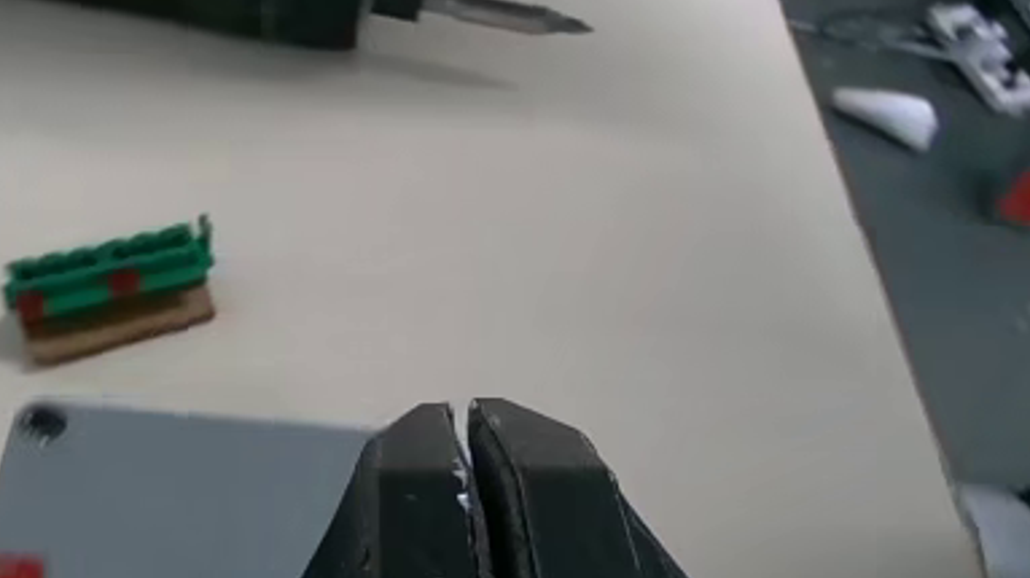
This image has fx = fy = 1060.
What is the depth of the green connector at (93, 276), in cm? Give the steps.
Physical size ~ 4.5 cm
Endpoints: (4, 298), (208, 249)
Size in the image = sqrt((208 - 4)**2 + (298 - 249)**2) = 210 px
Distance = focal length * physical size / size in the image = 1060 * 4.5 / 210 = 22.7 cm
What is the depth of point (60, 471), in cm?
15.8
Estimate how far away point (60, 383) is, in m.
0.240
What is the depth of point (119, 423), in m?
0.165
